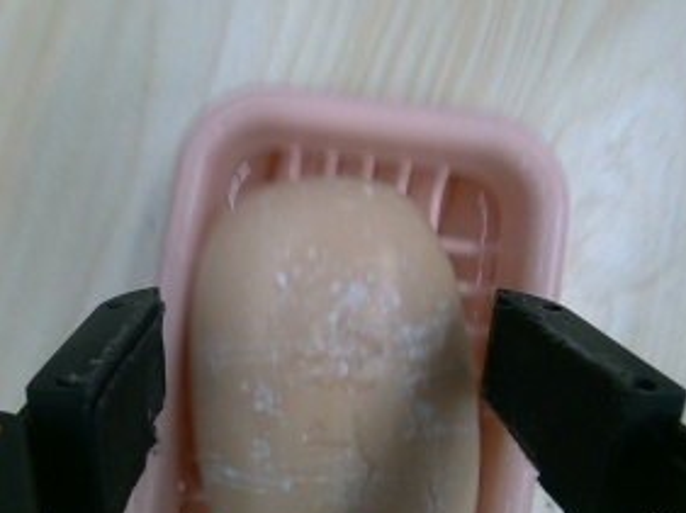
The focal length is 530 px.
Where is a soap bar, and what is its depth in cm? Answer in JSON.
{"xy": [334, 390], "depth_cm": 9.3}
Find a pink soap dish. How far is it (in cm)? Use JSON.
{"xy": [468, 164], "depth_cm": 11.8}
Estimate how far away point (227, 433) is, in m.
0.098
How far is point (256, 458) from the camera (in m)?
0.095
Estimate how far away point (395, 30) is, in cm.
14.8
